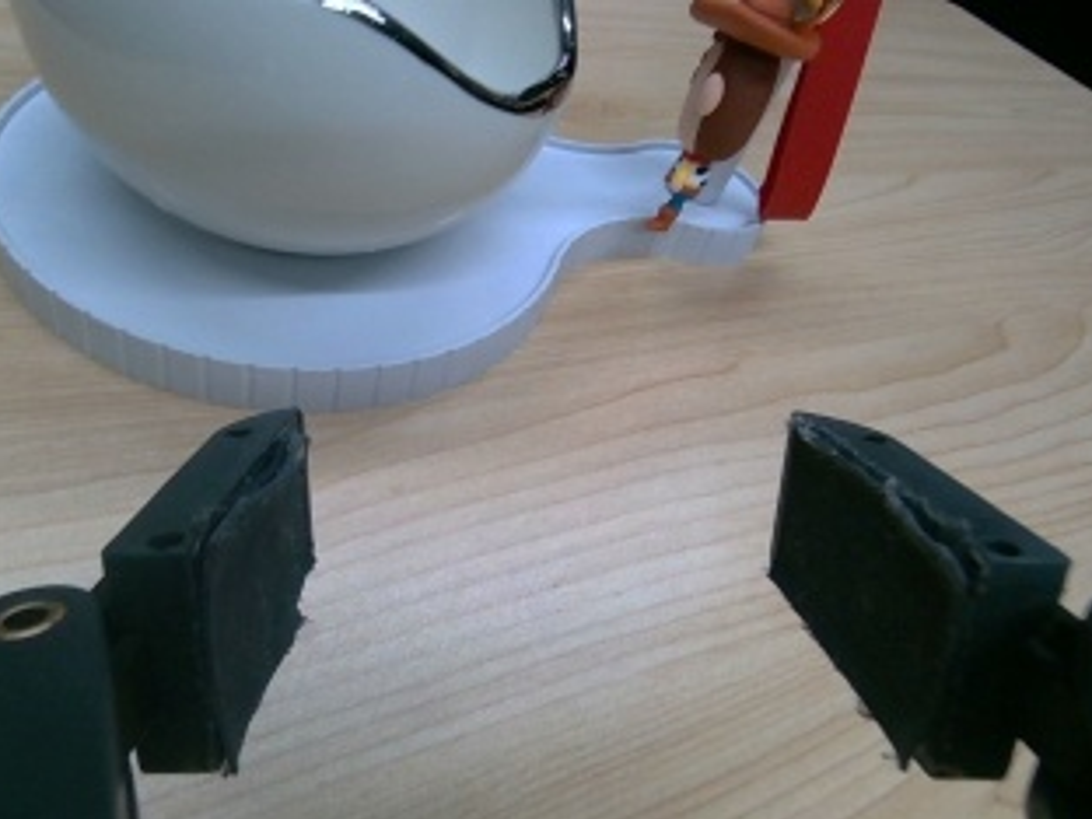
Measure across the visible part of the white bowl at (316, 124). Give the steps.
True span ≈ 10.6 cm
Edge pixels: (78, 127), (551, 127)
Apparent span = 551 − 78 = 473 px
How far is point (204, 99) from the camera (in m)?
0.14
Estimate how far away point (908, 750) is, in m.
0.07
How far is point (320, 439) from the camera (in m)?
0.19
